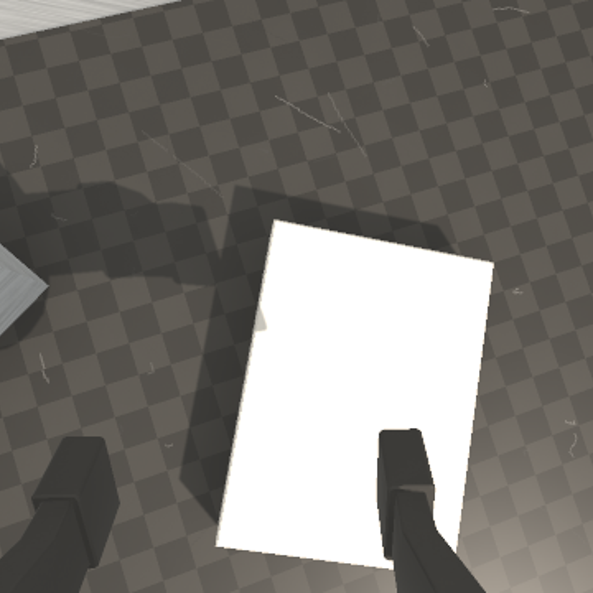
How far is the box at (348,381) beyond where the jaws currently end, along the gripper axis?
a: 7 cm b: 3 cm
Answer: a
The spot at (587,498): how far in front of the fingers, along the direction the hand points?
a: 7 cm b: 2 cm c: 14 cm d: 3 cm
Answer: a
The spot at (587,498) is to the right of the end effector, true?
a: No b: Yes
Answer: b
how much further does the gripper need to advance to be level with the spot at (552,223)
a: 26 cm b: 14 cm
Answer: b
